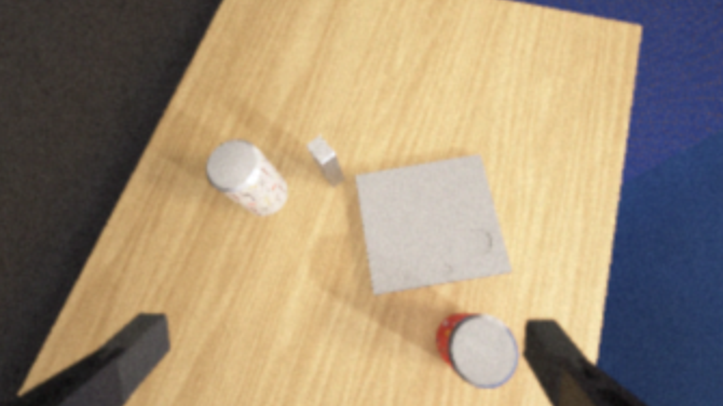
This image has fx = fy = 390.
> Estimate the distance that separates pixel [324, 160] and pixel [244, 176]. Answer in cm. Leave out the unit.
9.3
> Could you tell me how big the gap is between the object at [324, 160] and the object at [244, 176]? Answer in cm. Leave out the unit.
5.2
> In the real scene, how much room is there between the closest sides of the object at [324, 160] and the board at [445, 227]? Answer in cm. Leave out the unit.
1.6
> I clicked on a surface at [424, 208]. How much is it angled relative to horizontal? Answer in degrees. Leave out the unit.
0
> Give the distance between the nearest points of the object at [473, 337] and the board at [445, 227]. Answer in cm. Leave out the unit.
3.7
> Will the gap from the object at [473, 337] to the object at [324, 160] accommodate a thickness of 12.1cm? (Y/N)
Y.
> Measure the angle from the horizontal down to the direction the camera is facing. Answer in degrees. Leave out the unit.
74
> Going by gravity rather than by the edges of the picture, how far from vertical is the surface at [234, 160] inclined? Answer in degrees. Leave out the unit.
90
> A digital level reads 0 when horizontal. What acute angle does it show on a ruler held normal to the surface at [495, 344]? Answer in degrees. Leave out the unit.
90
